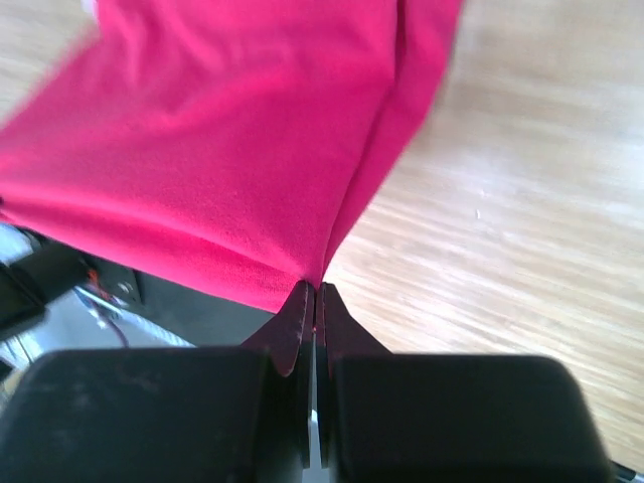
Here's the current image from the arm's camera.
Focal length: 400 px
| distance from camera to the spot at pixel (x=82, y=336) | 0.61 m |
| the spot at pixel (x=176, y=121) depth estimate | 0.20 m |
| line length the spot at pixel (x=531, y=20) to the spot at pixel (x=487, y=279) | 0.14 m |
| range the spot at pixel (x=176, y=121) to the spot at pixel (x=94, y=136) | 0.05 m |
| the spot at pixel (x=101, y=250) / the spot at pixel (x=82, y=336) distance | 0.51 m |
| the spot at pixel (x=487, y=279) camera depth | 0.24 m |
